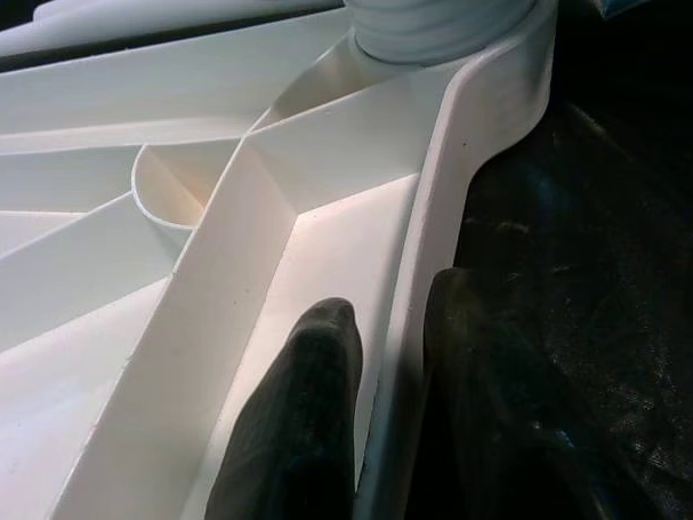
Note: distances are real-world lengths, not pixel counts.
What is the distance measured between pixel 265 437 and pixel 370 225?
0.309 ft

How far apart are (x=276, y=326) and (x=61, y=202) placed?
14.6 centimetres

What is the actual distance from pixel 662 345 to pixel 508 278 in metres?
0.03

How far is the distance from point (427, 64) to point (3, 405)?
185mm

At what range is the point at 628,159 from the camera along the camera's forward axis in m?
0.12

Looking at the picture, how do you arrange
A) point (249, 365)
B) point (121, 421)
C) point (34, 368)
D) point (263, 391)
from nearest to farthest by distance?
point (263, 391) → point (121, 421) → point (249, 365) → point (34, 368)

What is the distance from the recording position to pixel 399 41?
0.12 metres

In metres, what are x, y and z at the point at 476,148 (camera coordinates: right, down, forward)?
(0.035, -0.030, 0.123)

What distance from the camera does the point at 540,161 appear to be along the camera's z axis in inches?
5.03

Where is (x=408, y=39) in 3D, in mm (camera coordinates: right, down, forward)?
(16, -56, 116)

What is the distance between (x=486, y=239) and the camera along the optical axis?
0.12 metres

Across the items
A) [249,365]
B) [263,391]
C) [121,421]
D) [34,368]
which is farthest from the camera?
[34,368]

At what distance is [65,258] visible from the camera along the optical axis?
0.16m

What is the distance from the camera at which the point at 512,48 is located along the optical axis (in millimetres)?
135

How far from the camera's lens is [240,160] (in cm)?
14.2

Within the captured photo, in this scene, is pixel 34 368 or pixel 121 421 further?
pixel 34 368

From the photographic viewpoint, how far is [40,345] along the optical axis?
0.584 feet

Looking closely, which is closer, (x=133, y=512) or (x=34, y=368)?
(x=133, y=512)

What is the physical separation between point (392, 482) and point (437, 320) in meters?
0.03

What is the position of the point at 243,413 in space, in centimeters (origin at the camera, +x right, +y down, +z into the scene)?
(-1.5, 2.3, 6.9)

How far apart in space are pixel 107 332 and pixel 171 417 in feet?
0.24

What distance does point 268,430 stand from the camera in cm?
6.1
